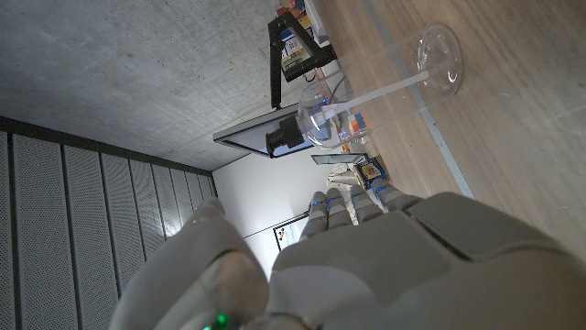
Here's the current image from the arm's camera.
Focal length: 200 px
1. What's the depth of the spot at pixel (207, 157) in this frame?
215.5 centimetres
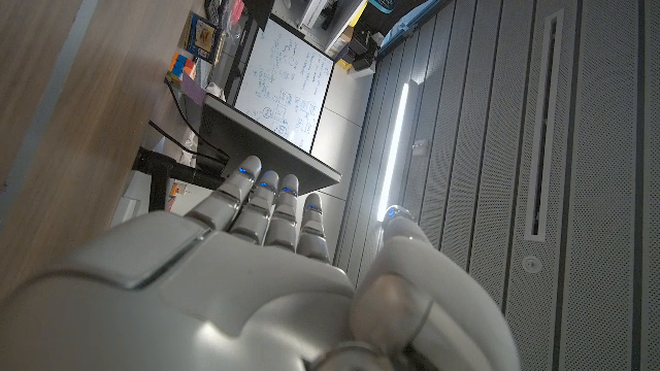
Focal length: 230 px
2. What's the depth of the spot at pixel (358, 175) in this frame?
243.1 centimetres
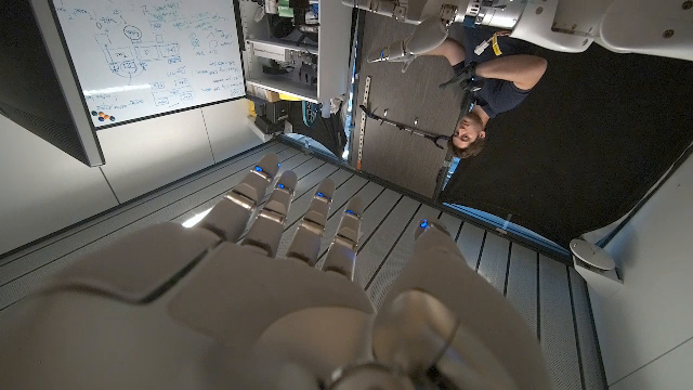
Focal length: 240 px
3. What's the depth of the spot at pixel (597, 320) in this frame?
146.8 centimetres
